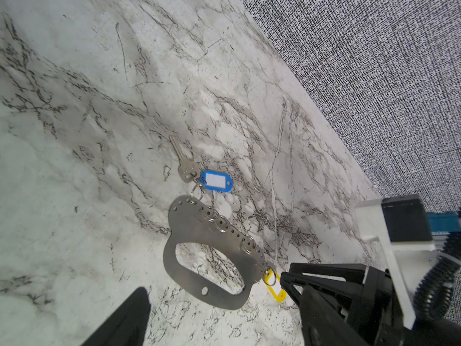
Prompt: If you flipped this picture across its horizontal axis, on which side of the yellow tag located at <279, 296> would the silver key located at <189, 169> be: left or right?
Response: Left.

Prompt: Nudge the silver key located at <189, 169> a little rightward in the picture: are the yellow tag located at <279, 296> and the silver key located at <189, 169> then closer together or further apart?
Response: Closer together.

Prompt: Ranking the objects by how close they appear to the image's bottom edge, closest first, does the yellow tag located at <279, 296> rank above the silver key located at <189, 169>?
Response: Yes.

